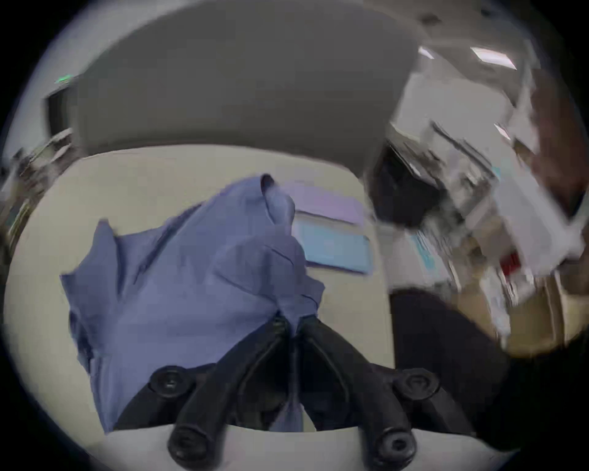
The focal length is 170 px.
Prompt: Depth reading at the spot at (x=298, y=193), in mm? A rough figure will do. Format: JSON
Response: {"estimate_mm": 318}

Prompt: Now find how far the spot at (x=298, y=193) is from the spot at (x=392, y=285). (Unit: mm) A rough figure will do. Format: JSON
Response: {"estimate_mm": 694}

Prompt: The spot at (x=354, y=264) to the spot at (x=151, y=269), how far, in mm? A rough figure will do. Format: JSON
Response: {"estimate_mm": 270}

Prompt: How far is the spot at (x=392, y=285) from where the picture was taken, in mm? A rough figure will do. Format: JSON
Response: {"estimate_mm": 734}

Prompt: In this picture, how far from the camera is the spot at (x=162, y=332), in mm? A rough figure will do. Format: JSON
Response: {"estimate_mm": 121}

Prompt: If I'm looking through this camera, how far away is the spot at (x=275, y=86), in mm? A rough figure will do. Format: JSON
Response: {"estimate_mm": 308}

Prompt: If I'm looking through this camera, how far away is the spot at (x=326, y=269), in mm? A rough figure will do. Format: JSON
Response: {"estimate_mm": 240}

